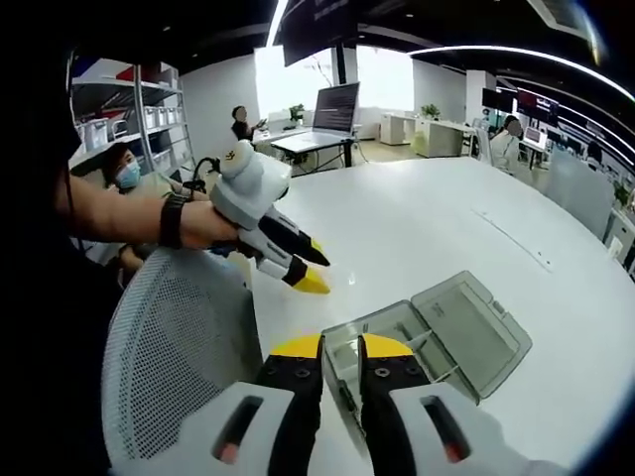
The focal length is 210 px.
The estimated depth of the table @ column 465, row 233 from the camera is 16.3 inches.
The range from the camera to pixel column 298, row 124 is 95.7 inches.
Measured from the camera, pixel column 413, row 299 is 9.7 inches away.
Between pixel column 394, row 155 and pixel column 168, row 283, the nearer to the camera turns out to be pixel column 168, row 283.
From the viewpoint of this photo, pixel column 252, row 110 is 133.1 inches away.
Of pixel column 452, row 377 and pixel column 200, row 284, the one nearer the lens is pixel column 452, row 377.
